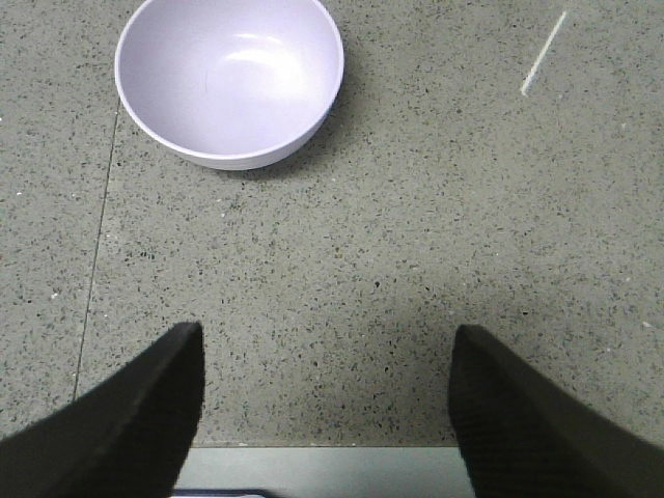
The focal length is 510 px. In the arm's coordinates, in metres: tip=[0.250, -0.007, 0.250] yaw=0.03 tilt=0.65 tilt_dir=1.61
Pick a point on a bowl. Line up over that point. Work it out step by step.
Bowl: at (227, 79)
Spot straight below the gripper: (324, 373)
Gap right in the picture ≈ -0.069 m
Gap up in the picture ≈ 0.192 m
Picture right, in the arm's axes = (cos(yaw), sin(yaw)) = (cos(0.03), sin(0.03)) = (1.000, 0.030)
Picture up, in the arm's axes = (-sin(yaw), cos(yaw)) = (-0.030, 1.000)
Move = gap right · picture right + gap up · picture up = -0.069 · (1.000, 0.030) + 0.192 · (-0.030, 1.000) = (-0.075, 0.190) m
New position = tip + move = (0.250, -0.007) + (-0.075, 0.190) = (0.175, 0.183) m
Distance to move = √((-0.075)² + 0.190²) = 0.204 m
Lined up already (within 0.02 m)? 0.204 ≥ 0.02, so no
